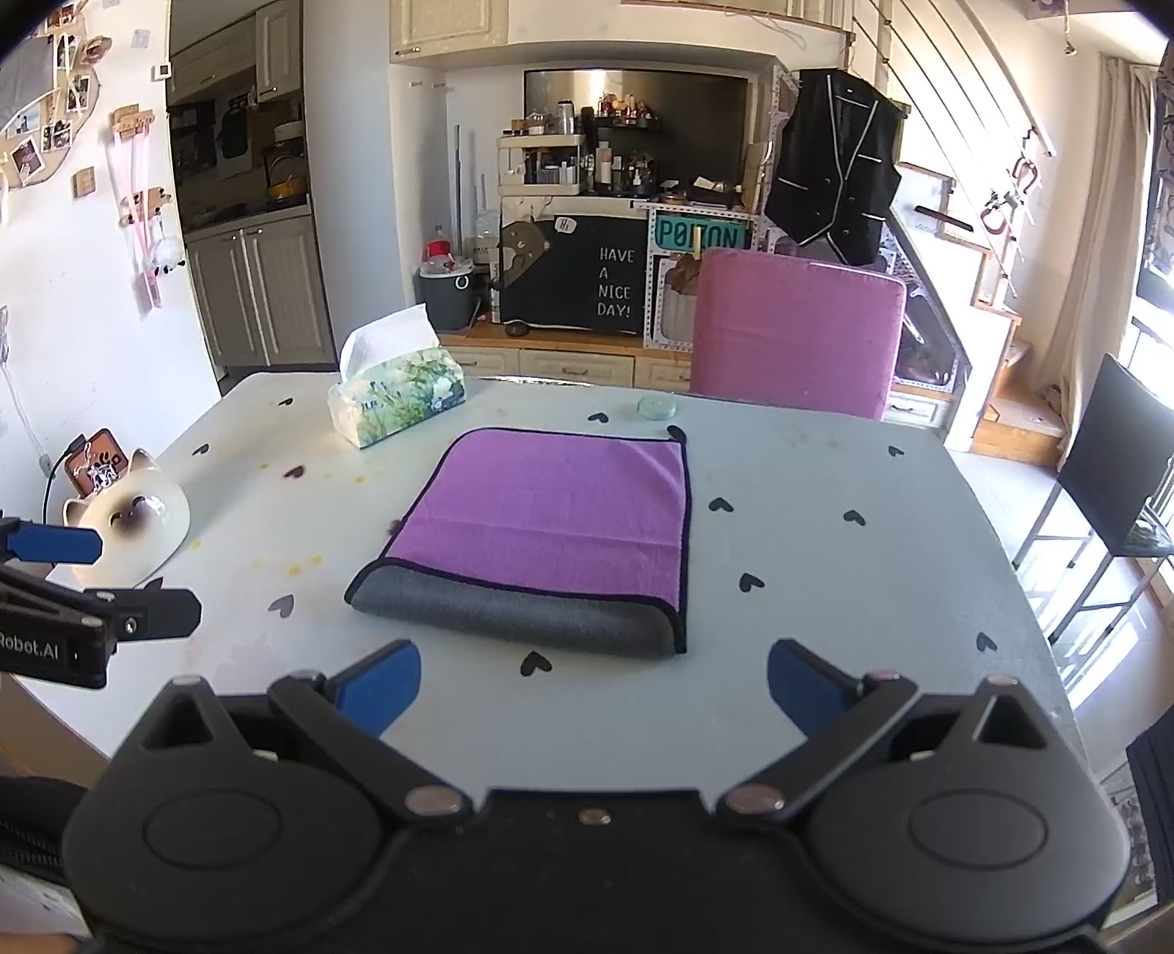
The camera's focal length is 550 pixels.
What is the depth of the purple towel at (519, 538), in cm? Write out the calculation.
Actual size ≈ 29.4 cm
Endpoints: (397, 530), (685, 550)
Size in pixels = √((685 - 397)² + (550 - 530)²) = 289 px
Depth = focal length × actual size / size in pixels = 550 × 29.4 / 289 = 56.0 cm
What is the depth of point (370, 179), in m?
1.781
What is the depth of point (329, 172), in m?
1.764
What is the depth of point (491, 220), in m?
2.325
